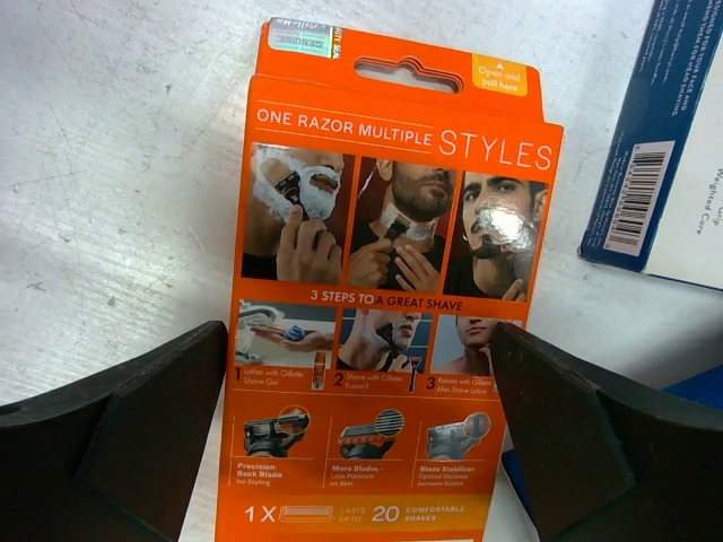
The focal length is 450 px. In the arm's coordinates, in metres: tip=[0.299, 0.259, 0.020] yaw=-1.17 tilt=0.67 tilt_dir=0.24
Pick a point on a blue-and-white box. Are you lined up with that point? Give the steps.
Blue-and-white box: at (656, 220)
Spot straight below the gripper: (350, 325)
Error right in the image: about 0.099 m
Error up in the image: about 0.036 m
Image right, in the arm's axes = (cos(yaw), sin(yaw)) = (cos(-1.17), sin(-1.17)) = (0.390, -0.921)
Image up, in the arm's axes = (-sin(yaw), cos(yaw)) = (0.921, 0.390)
Move = error right * image right + error up * image up = 0.099 * (0.390, -0.921) + 0.036 * (0.921, 0.390) = (0.072, -0.077) m
New position = tip + move = (0.299, 0.259) + (0.072, -0.077) = (0.371, 0.182) m
Distance to move = sqrt(0.072^2 + (-0.077)^2) = 0.105 m
Lined up (within 0.02 m)? 0.105 >= 0.02, so no
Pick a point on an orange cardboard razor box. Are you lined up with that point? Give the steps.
Orange cardboard razor box: at (395, 206)
Spot straight below the gripper: (350, 325)
Error right in the image: about 0.012 m
Error up in the image: about 0.041 m
Image right, in the arm's axes = (cos(yaw), sin(yaw)) = (cos(-1.17), sin(-1.17)) = (0.390, -0.921)
Image up, in the arm's axes = (-sin(yaw), cos(yaw)) = (0.921, 0.390)
Move = error right * image right + error up * image up = 0.012 * (0.390, -0.921) + 0.041 * (0.921, 0.390) = (0.042, 0.005) m
New position = tip + move = (0.299, 0.259) + (0.042, 0.005) = (0.341, 0.264) m
Distance to move = sqrt(0.042^2 + 0.005^2) = 0.042 m
Lined up (within 0.02 m)? 0.042 >= 0.02, so no
